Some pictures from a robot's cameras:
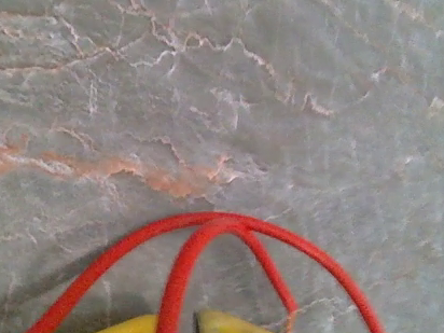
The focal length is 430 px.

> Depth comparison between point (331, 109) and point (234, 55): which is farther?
point (331, 109)
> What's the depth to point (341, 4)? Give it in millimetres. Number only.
167
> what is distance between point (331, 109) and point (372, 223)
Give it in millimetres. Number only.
45
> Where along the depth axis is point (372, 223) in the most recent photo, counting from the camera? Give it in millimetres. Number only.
162
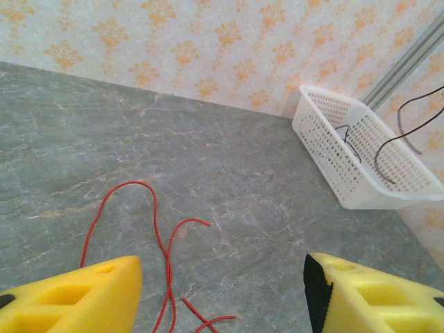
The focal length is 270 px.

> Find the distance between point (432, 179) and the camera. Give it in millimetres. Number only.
610
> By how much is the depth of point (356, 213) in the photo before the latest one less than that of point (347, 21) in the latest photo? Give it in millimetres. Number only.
436
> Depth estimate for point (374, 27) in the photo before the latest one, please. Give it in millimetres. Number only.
181
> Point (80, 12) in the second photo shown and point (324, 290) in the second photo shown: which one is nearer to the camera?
point (324, 290) in the second photo shown
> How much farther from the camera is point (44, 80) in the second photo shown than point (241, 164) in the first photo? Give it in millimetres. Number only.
356
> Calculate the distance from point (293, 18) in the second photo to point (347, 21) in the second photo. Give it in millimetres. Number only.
137
